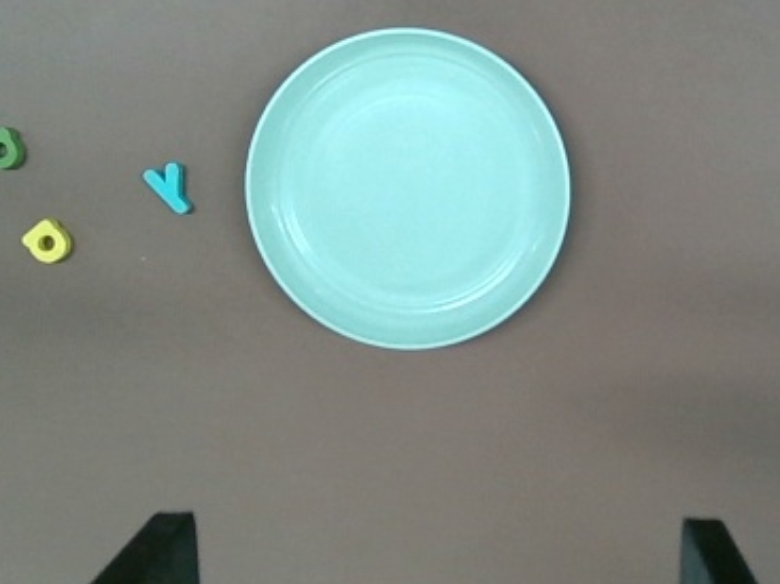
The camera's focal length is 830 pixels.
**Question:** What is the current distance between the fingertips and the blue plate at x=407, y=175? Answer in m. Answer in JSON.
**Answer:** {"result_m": 0.373}

